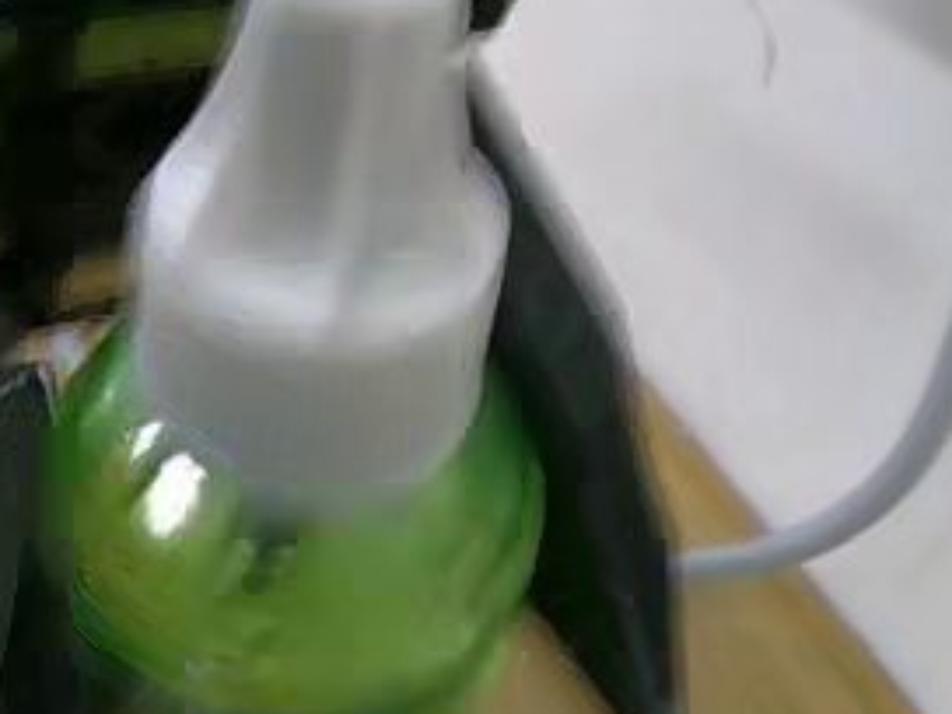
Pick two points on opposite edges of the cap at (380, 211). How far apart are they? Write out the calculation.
True size ≈ 2.5 cm
Edge pixels: (152, 178), (506, 230)
Apparent size = sqrt((506 - 152)^2 + (230 - 178)^2) = 358 px
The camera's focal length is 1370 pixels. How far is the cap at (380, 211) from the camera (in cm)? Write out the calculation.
Depth = focal length * true size / apparent size = 1370 * 2.5 / 358 = 9.6 cm
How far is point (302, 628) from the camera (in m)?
0.101
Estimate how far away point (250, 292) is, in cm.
9.1
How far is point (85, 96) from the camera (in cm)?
12.9
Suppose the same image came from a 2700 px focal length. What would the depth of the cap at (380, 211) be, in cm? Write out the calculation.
Depth = focal length * true size / apparent size = 2700 * 2.5 / 358 = 18.9 cm
